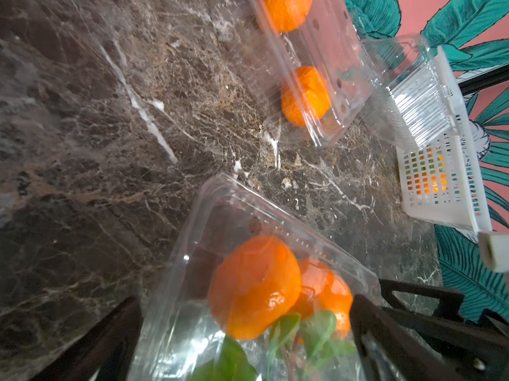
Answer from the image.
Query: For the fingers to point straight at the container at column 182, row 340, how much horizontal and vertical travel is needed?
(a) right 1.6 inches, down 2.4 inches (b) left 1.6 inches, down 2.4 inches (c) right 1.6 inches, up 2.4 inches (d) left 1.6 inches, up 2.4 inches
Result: b
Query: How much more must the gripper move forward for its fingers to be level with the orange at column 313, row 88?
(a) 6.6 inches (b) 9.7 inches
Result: a
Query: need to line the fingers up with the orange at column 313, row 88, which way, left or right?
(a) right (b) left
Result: a
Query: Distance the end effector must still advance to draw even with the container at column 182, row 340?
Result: 0.8 inches
